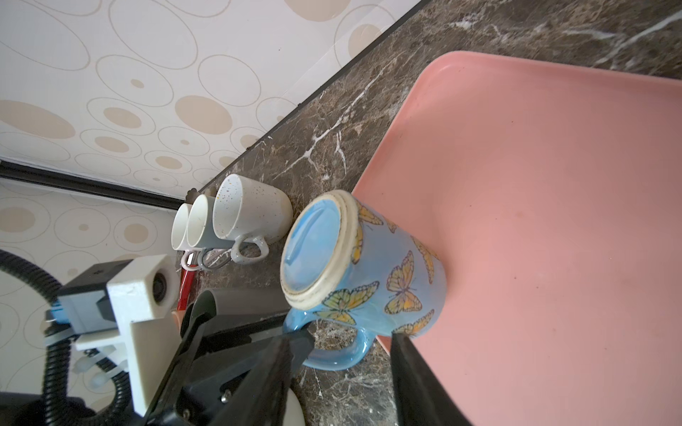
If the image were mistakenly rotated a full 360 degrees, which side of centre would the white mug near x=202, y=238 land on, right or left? Left
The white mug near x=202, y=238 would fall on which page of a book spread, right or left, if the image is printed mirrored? Right
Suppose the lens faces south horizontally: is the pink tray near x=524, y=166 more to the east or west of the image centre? West
